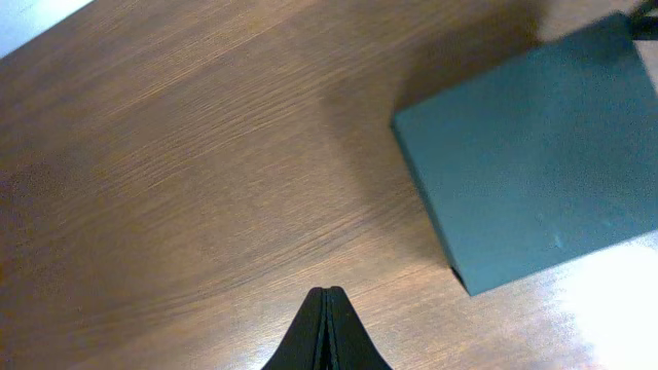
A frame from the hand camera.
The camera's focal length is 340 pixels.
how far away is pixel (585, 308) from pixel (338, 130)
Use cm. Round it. Just about 34 cm.
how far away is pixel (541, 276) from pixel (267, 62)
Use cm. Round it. Just about 40 cm.
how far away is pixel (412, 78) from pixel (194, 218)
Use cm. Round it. Just about 32 cm.
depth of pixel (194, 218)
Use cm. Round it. The camera is 43 cm from pixel (194, 218).
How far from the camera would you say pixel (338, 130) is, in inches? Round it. Depth: 16 in.
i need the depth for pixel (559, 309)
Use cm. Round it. Roughly 37 cm.
